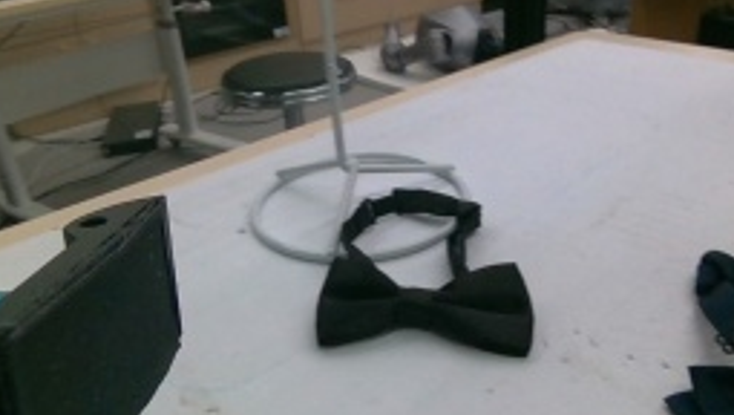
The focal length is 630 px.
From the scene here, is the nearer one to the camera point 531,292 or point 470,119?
point 531,292

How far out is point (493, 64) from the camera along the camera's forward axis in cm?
70.3

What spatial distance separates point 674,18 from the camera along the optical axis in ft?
6.972

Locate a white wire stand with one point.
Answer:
[343,200]

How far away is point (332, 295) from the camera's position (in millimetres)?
296

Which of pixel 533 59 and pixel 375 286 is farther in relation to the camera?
pixel 533 59

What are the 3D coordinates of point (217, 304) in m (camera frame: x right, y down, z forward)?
(-0.075, 0.048, 0.320)

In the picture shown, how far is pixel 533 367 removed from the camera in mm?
262

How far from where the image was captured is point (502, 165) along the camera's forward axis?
1.428 feet

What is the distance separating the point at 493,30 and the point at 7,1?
187.7cm

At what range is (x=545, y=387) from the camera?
0.251 meters

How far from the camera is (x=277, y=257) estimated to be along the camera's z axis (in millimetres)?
353

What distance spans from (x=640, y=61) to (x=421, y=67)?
6.906 feet

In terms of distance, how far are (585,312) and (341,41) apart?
2.971 m

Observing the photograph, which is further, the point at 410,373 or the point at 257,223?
the point at 257,223

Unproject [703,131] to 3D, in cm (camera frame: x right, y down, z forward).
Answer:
(25.8, -5.8, 46.3)

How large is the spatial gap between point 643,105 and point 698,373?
344mm

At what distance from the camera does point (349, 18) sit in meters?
3.101
